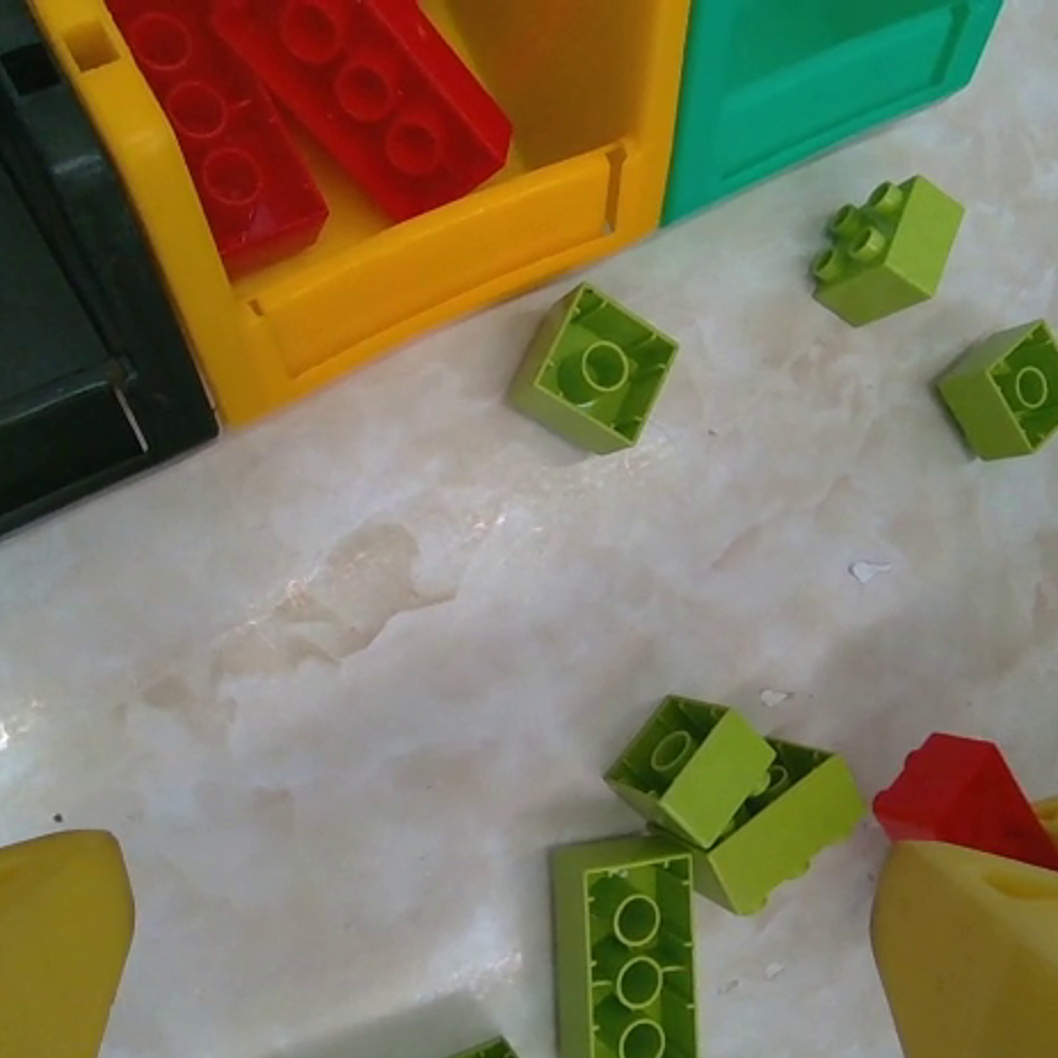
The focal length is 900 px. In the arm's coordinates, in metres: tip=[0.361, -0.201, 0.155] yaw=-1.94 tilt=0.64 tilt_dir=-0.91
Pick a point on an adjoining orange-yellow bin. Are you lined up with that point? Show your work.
Adjoining orange-yellow bin: pixel (583, 74)
Where the gripper would land if lowered vertically: (297, 737)
Error right in the picture ≈ 0.055 m
Error up in the picture ≈ 0.156 m
Picture right, in the arm's axes = (cos(yaw), sin(yaw)) = (cos(-1.94), sin(-1.94)) = (-0.361, -0.933)
Picture up, in the arm's axes = (-sin(yaw), cos(yaw)) = (0.933, -0.361)
Move = error right × picture right + error up × picture up = 0.055 × (-0.361, -0.933) + 0.156 × (0.933, -0.361) = (0.126, -0.108) m
Goal = tip + move = (0.361, -0.201) + (0.126, -0.108) = (0.487, -0.309) m
Distance to move = √(0.126² + (-0.108)²) = 0.166 m
Lined up (within 0.02 m)? 0.166 ≥ 0.02, so no
